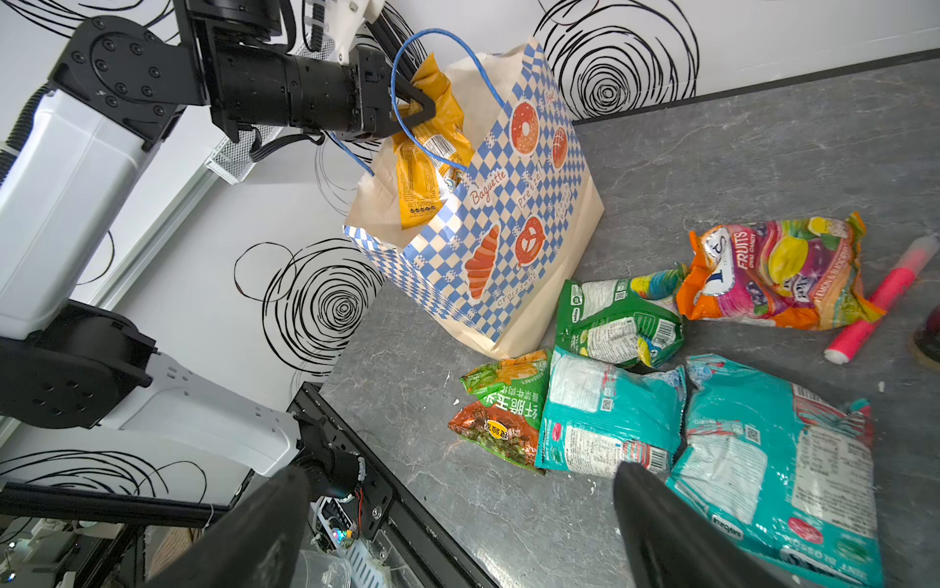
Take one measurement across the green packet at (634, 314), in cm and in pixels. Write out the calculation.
Real span ≈ 14.9 cm
Edges: (557, 309), (680, 317)
Apparent span = sqrt((680 - 557)^2 + (317 - 309)^2) = 123 px
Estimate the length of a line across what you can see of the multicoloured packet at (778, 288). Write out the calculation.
Real span ≈ 10.5 cm
Edges: (772, 221), (782, 325)
Apparent span = sqrt((782 - 772)^2 + (325 - 221)^2) = 104 px
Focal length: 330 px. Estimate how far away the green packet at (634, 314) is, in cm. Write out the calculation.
Distance = focal length * real span / apparent span = 330 * 14.9 / 123 = 40.0 cm
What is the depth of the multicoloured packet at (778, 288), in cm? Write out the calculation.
Distance = focal length * real span / apparent span = 330 * 10.5 / 104 = 33.3 cm
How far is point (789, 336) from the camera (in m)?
0.324
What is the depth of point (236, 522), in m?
0.069
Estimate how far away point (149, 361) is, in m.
0.336
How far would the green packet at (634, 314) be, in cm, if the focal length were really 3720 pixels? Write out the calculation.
Distance = focal length * real span / apparent span = 3720 * 14.9 / 123 = 450.6 cm
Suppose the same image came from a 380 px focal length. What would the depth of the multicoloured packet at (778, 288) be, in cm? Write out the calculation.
Distance = focal length * real span / apparent span = 380 * 10.5 / 104 = 38.4 cm
